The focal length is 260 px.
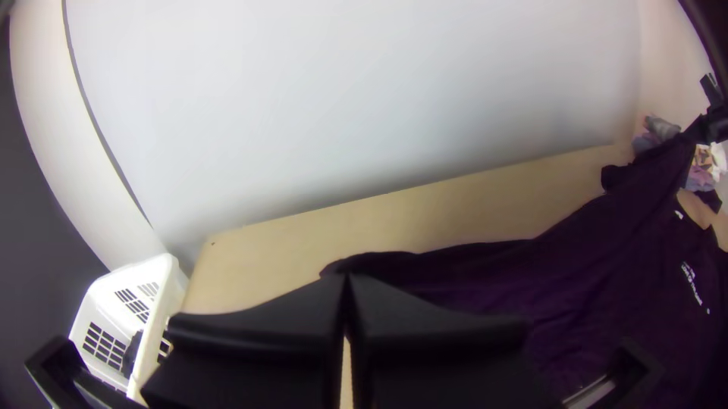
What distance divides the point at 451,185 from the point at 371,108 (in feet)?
0.805

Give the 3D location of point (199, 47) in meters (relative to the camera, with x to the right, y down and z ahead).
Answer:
(-0.309, -0.343, 0.410)

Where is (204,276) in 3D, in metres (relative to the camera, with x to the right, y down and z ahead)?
(-0.212, 0.101, 0.343)

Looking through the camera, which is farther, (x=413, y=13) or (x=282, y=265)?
(x=413, y=13)

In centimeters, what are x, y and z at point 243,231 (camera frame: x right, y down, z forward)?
(-16.8, 3.6, 40.9)

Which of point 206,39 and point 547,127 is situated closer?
point 206,39

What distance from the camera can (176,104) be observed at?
479mm

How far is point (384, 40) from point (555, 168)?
0.397m

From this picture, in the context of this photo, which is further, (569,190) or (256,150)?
(256,150)

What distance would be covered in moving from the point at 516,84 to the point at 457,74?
16.3 centimetres

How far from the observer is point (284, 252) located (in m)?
0.348

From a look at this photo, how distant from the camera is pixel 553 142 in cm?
54.6

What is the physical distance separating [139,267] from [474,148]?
76.4cm

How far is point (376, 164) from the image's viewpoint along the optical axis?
1.938 ft

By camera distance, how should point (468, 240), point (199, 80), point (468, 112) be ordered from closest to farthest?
point (468, 240), point (199, 80), point (468, 112)

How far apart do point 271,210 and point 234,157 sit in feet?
0.564

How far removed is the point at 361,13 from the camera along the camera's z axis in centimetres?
39.6

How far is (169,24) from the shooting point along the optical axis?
36.2 cm

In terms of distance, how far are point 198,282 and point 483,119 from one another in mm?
653

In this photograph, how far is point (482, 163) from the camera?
590 millimetres

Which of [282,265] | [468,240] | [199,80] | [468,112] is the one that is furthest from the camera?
[468,112]

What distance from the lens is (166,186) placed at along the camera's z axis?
0.611 metres

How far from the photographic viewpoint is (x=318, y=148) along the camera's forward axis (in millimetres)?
564
